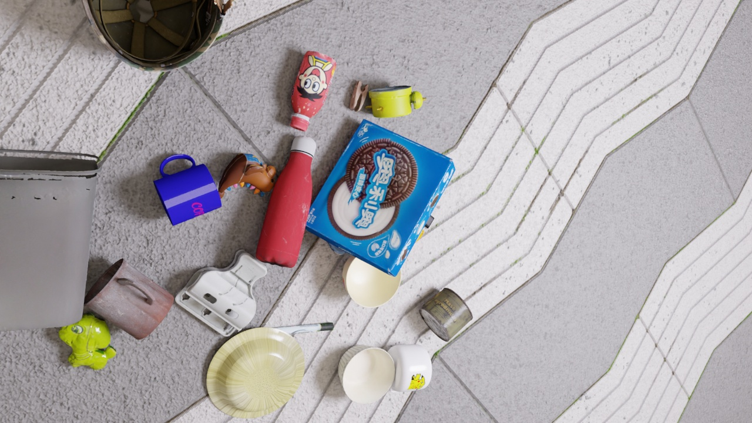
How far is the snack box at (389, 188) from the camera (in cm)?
99.8
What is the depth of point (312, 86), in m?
0.942
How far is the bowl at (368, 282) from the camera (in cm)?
106.0
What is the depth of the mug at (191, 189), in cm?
89.4
